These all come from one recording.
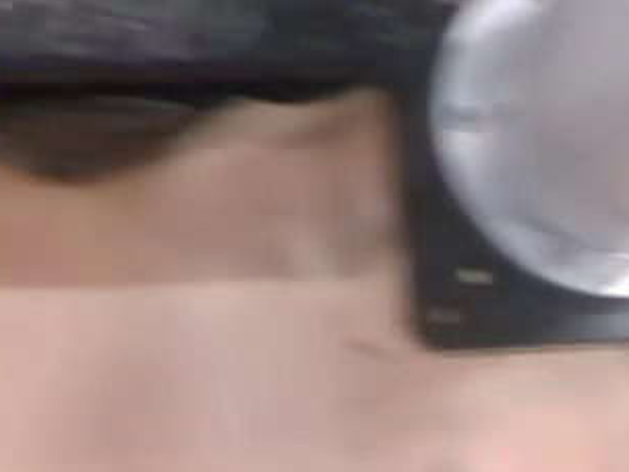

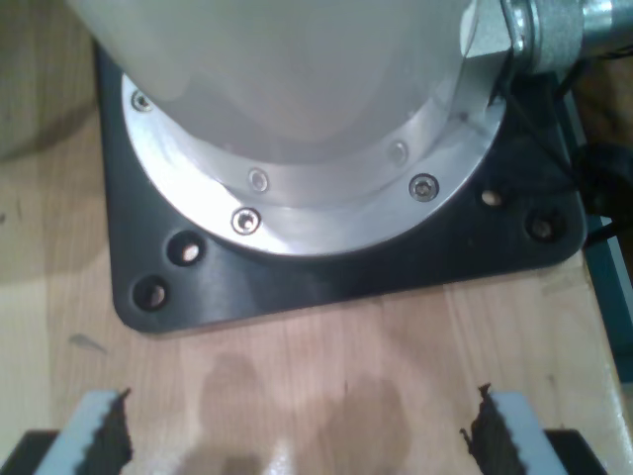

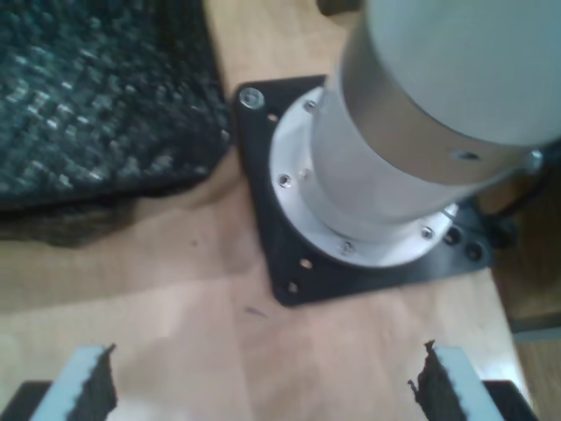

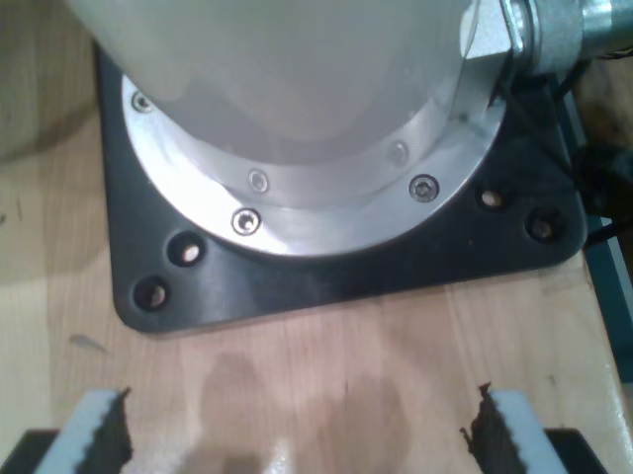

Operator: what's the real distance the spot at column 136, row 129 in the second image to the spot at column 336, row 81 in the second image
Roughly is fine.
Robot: About 10 cm.
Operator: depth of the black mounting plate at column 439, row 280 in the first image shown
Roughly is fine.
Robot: About 40 cm.
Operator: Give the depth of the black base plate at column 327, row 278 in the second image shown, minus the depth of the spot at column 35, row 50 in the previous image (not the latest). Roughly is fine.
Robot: -5 cm.
